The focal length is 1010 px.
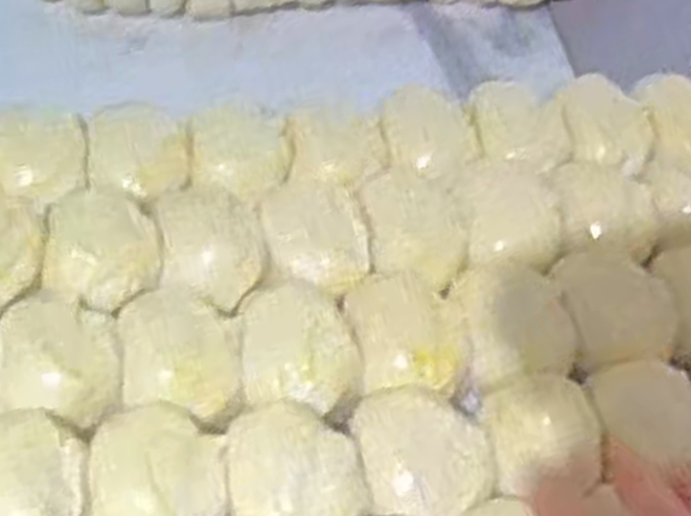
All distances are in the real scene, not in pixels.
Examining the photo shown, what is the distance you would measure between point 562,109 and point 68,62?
268 millimetres

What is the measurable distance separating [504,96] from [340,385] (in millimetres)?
190

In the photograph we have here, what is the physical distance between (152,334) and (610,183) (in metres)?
0.229

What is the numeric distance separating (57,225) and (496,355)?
19.8 centimetres

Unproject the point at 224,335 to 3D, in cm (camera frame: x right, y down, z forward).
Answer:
(-5.0, 3.2, 42.2)

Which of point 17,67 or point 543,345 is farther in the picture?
point 17,67

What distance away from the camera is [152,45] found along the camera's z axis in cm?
56.1

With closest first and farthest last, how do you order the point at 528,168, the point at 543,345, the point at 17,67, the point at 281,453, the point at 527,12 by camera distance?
the point at 281,453, the point at 543,345, the point at 528,168, the point at 17,67, the point at 527,12

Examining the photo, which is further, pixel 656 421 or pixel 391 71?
pixel 391 71

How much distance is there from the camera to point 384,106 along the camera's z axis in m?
0.508

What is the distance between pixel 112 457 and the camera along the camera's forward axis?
37.9cm

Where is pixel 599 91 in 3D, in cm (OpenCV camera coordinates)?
(13.2, -8.7, 52.4)

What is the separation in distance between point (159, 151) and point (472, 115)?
15.8 centimetres

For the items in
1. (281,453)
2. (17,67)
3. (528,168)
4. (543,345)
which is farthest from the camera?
(17,67)

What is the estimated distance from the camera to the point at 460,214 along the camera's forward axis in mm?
478

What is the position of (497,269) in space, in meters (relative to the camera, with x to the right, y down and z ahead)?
(0.069, 0.005, 0.459)

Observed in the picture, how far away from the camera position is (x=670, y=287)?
45.6cm

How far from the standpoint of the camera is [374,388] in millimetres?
415

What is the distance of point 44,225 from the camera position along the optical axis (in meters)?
0.445

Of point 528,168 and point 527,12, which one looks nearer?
point 528,168

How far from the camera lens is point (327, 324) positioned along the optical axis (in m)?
0.424

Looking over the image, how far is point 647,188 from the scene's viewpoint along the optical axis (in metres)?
0.488

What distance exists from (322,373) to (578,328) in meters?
0.116
